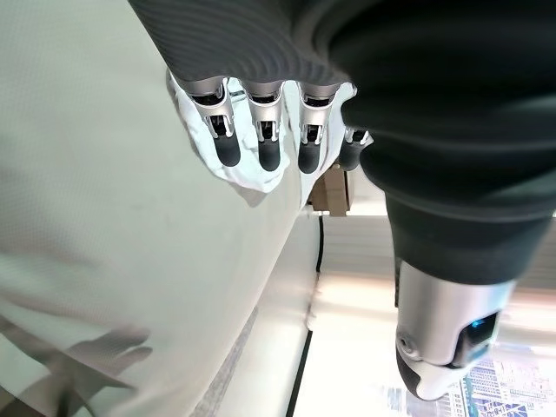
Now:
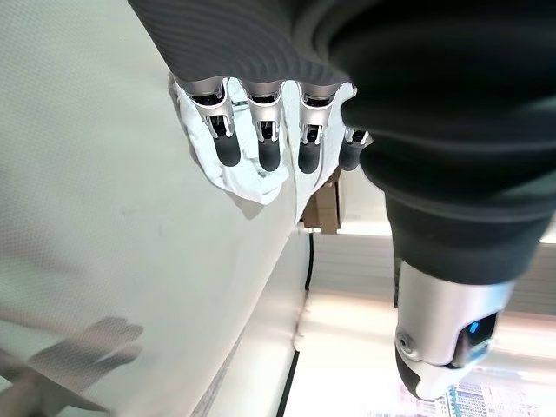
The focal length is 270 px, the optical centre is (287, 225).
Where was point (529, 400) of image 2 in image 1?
[542, 374]
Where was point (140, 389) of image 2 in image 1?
[159, 368]
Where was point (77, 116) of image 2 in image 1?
[82, 119]
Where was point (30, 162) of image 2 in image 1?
[43, 165]
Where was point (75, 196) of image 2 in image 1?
[86, 195]
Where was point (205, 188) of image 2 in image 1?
[208, 179]
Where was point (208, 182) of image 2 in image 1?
[210, 173]
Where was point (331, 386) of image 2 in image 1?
[344, 363]
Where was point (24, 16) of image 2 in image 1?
[24, 27]
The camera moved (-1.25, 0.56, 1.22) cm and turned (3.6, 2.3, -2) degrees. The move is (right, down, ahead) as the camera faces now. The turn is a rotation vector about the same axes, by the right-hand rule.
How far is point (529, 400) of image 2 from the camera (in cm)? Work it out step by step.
Match in image 1: (542, 374)
Lens distortion: small
Without the rotation = (542, 374) rotated by (-3.6, -2.3, 2) degrees = (526, 400)
Disparity in x = 526 − 529 = -3 px, too small to triangulate
Estimated depth ≈ 188.7 cm
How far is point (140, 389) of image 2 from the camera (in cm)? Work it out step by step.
Match in image 1: (159, 368)
Lens distortion: small
Without the rotation = (159, 368) rotated by (-3.6, -2.3, 2) degrees = (135, 389)
Disparity in x = 135 − 140 = -5 px, too small to triangulate
Estimated depth ≈ 34.4 cm
